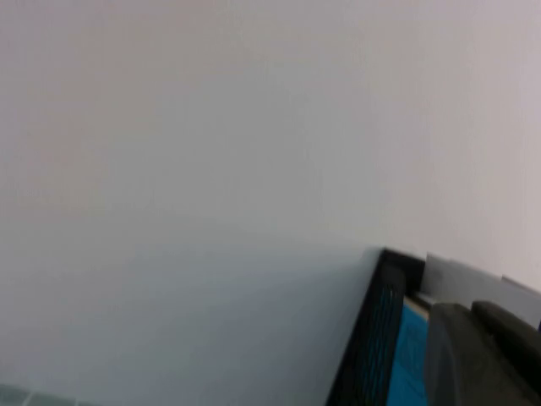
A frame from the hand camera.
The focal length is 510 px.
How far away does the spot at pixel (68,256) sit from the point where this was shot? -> Roughly 22.1 in.
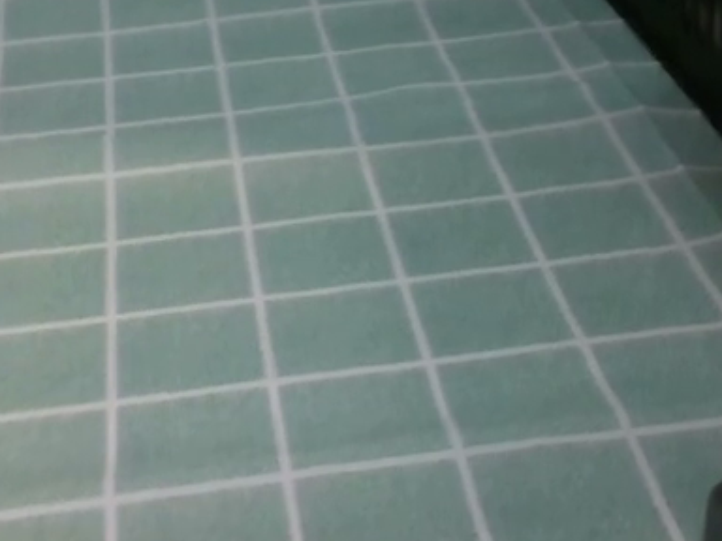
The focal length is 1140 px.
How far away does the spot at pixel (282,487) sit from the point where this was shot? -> Roughly 13.1 in.
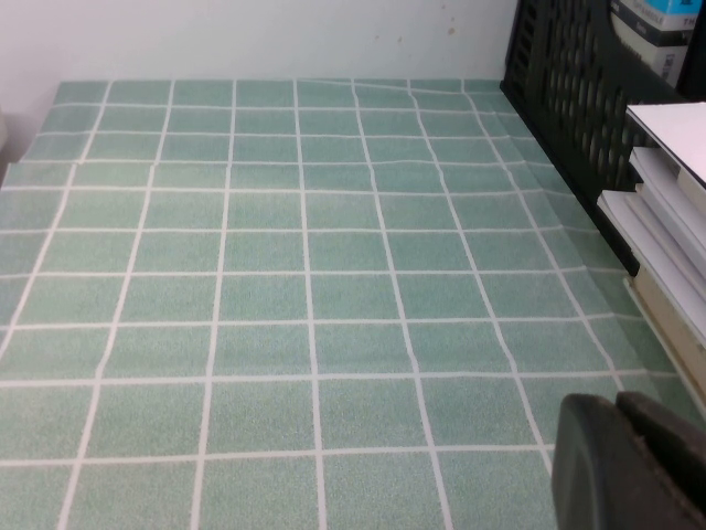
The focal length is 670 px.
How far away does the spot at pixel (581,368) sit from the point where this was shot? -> Roughly 13.8 in.
